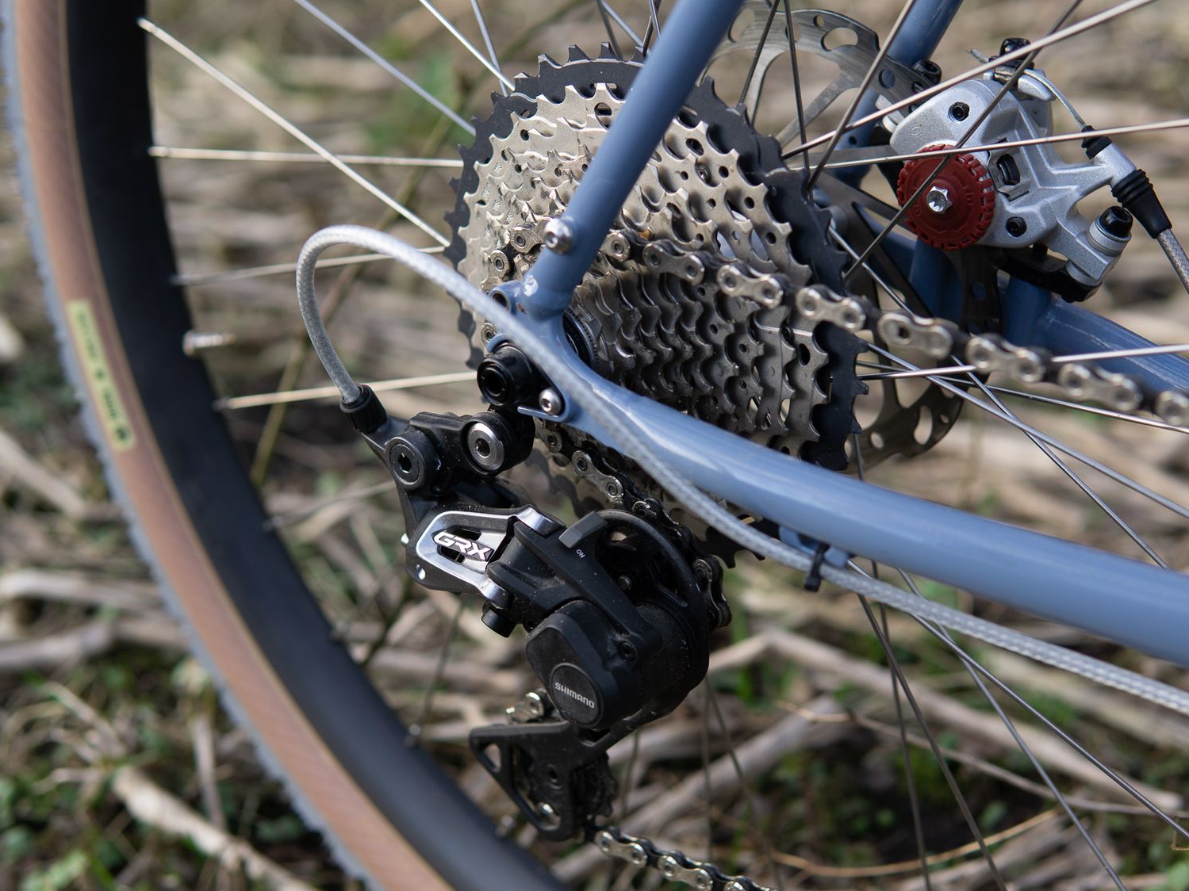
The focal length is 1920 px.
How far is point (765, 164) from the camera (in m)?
0.593
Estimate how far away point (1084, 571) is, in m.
0.546
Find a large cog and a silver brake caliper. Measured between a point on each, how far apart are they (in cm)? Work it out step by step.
Large cog: pixel (680, 210), depth ≈ 61.6 cm
Silver brake caliper: pixel (1025, 169), depth ≈ 61.0 cm
Difference in the image plane ≈ 11.1 cm
Depth difference = 61.6 - 61.0 = 0.6 cm
Distance = √(difference in the image plane² + depth difference²) = √(11.1² + 0.6²) = 11.1 cm
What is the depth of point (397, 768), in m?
0.795
